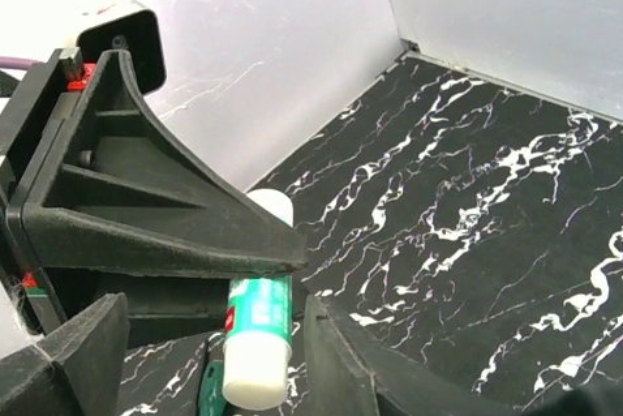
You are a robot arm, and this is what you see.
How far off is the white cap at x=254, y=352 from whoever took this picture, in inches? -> 5.9
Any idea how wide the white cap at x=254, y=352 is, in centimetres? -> 1.7
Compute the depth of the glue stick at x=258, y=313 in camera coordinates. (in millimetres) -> 158
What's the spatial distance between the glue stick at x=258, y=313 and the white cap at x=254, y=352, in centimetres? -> 1.2
